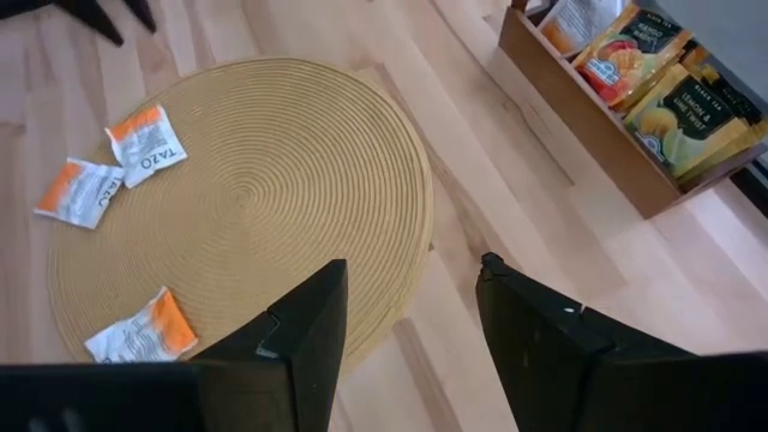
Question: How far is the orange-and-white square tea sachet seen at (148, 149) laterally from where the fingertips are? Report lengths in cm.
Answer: 25.1 to the left

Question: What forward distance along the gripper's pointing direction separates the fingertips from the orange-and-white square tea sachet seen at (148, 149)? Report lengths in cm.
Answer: 29.9

